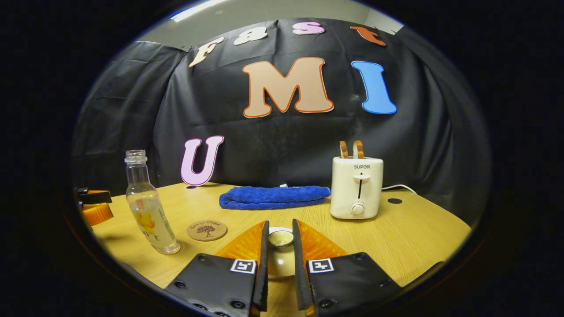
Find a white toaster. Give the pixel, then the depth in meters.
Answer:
[356,187], 0.291 meters

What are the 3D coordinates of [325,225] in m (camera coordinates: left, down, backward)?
(-0.101, 0.172, -0.296)

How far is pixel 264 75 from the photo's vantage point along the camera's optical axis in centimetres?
55.4

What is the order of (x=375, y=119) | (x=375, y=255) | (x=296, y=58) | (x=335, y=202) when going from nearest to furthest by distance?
(x=375, y=255), (x=335, y=202), (x=375, y=119), (x=296, y=58)

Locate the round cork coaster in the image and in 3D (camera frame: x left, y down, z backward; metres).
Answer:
[206,230], at (0.170, 0.172, -0.249)

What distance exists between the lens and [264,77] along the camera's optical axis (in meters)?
0.555

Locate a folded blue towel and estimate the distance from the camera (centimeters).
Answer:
[273, 197], 43.6 centimeters

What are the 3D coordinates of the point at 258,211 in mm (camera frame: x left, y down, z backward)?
(73, 167, -389)

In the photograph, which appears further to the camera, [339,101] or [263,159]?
[263,159]

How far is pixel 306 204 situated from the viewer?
0.429m

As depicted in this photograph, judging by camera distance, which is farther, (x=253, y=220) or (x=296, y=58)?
(x=296, y=58)

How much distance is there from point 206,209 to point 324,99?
2.095 feet

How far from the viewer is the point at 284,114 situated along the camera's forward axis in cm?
57.7

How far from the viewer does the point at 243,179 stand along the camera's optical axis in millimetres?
700

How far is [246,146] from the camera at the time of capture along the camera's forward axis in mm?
656

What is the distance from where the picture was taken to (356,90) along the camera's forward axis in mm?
474

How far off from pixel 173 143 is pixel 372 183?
44.23 inches

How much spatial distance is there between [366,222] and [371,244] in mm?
102

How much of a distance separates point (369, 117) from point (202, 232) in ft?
2.276

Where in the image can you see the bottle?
(150, 207)

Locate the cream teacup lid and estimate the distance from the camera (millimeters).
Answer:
(280, 248), 97 millimeters

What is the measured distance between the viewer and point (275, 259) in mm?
84
